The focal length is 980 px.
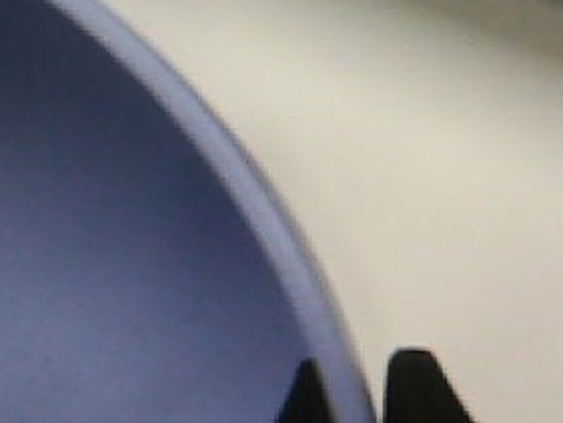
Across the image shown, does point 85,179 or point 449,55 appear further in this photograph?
point 449,55

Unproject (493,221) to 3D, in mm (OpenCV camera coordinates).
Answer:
(75, 4, 342)

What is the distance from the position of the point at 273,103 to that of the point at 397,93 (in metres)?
0.050

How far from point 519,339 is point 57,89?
249 millimetres

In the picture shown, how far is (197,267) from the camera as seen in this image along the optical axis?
0.149 metres

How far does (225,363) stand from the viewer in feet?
0.493

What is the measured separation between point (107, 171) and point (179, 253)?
1.6cm

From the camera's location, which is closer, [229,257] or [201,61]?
[229,257]

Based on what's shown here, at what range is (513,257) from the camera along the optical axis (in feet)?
1.125

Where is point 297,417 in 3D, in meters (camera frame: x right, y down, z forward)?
(0.002, 0.020, 0.097)

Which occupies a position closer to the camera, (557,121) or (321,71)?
(557,121)

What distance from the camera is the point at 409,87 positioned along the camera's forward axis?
1.121ft

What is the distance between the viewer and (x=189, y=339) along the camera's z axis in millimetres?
153

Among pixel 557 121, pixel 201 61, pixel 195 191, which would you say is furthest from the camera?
pixel 201 61

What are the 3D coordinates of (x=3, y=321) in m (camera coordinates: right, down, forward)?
(-0.043, 0.017, 0.160)

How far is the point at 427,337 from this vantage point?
1.207 ft

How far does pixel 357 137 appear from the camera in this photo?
35.7cm

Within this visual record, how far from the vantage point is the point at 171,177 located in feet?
0.480

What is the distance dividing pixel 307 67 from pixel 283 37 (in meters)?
0.014

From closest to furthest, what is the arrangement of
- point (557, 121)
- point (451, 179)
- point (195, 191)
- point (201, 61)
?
point (195, 191)
point (557, 121)
point (451, 179)
point (201, 61)

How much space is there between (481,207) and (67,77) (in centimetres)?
22.8

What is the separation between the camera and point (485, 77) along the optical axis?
1.077 ft
